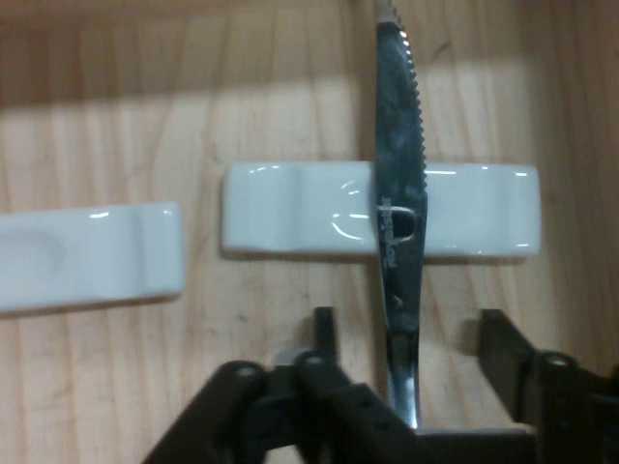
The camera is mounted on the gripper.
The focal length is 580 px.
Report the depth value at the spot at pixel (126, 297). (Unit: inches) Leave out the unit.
8.2

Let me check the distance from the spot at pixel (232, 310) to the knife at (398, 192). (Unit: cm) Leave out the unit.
7.3

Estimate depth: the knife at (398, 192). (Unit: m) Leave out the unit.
0.200

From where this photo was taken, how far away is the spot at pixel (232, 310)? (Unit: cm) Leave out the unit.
21.2

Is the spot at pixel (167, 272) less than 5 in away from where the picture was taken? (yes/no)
No

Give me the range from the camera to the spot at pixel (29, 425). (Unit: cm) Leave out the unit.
21.1

